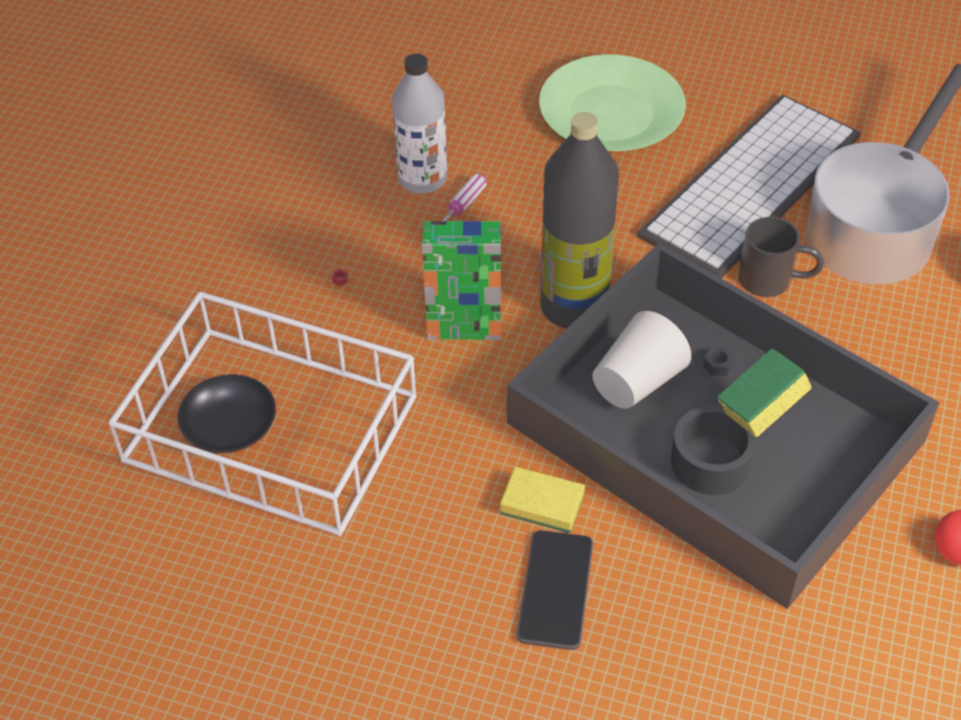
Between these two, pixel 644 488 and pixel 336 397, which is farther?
pixel 336 397

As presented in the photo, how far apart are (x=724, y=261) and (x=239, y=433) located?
66.5cm

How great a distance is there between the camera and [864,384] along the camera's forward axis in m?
1.799

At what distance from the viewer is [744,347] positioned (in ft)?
6.210

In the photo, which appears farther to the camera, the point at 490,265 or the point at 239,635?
the point at 490,265

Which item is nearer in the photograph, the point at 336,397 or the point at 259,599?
the point at 259,599

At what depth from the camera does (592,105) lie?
2186mm

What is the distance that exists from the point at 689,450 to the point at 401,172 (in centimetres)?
58.0

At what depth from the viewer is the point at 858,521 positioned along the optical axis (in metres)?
1.721

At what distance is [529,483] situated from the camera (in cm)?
173.8

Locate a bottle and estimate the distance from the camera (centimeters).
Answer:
(577, 223), 177.2 centimeters

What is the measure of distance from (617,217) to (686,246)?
11.1 cm

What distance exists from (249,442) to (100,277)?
1.170 feet

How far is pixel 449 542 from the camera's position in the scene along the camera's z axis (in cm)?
171.7

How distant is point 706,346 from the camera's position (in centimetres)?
189.4

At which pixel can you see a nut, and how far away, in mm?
(340, 280), 1963 mm

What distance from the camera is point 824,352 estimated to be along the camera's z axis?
181.2cm

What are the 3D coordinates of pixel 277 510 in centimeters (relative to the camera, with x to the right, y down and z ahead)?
(-23.4, 17.3, 173.8)

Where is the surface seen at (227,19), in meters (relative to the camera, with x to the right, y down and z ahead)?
(-0.390, -0.526, 2.329)
